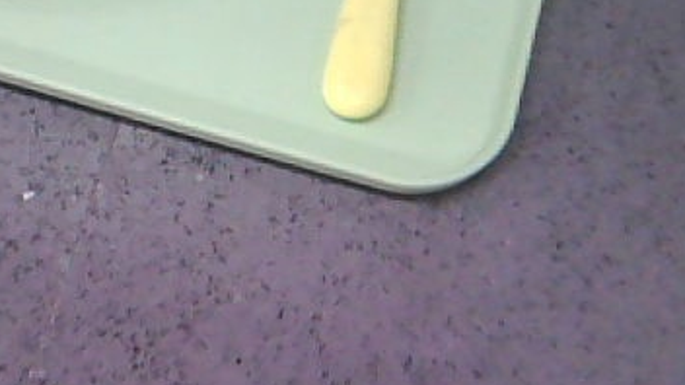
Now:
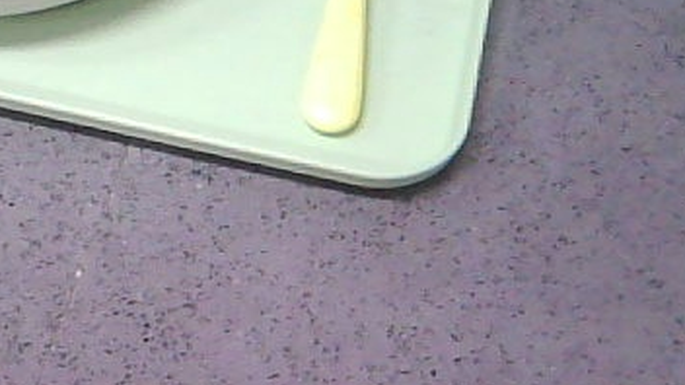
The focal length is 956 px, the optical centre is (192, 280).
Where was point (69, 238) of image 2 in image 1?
[49, 238]
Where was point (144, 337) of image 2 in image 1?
[134, 363]
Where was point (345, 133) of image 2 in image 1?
[369, 118]
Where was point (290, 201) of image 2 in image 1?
[303, 200]
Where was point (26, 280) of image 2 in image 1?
[1, 290]
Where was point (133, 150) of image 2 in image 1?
[124, 129]
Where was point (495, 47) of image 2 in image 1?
[547, 8]
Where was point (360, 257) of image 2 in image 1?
[379, 273]
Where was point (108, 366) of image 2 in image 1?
out of view
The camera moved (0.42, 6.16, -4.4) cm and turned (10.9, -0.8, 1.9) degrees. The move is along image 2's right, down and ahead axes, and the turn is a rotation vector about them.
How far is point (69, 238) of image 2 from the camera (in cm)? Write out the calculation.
Same point in image 1: (49, 238)
Lens distortion: small
With the camera's turn undone = (49, 238) rotated by (-10.9, 0.8, -1.9) degrees = (63, 425)
Shift in y = 425 - 238 = 187 px
Pixels from centre = 425 - 280 = 145 px
Depth = (focal length · move down - pixels from centre · move ahead) / shift = (956 · 6.16 - 145 · (-4.4)) / 187 = (5888.96 - (-638)) / 187 = 6526.96 / 187 = 34.9 cm
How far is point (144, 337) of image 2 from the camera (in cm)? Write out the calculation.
Same point in image 1: (134, 363)
Lens distortion: small
With the camera's turn undone = (134, 363) rotated by (-10.9, 0.8, -1.9) degrees = (152, 553)
Shift in y = 553 - 337 = 216 px
Pixels from centre = 553 - 280 = 273 px
Depth = (focal length · move down - pixels from centre · move ahead) / shift = (956 · 6.16 - 273 · (-4.4)) / 216 = (5888.96 - (-1201.2)) / 216 = 7090.16 / 216 = 32.8 cm
